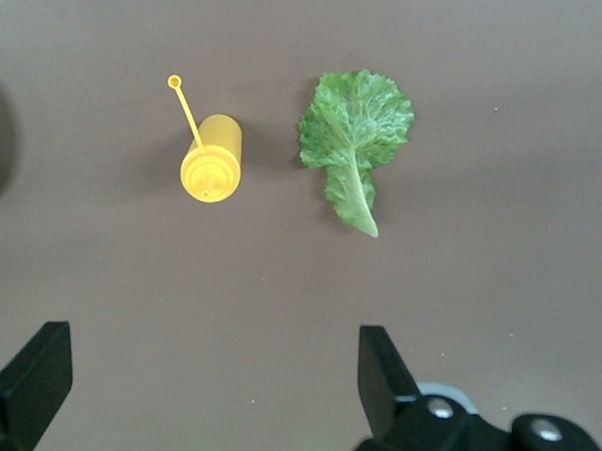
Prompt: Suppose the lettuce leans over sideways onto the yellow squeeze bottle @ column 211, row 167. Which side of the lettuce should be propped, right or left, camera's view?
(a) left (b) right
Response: a

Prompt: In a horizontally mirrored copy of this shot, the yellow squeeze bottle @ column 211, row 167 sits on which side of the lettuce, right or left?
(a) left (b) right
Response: b

